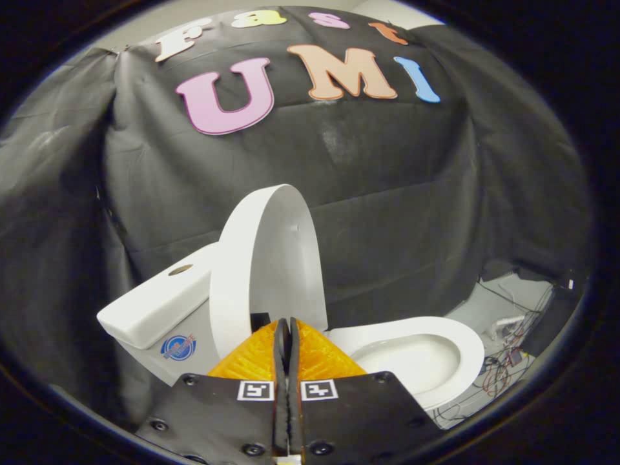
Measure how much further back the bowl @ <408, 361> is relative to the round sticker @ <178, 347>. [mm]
188
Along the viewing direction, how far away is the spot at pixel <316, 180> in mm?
615
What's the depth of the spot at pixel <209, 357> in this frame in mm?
208
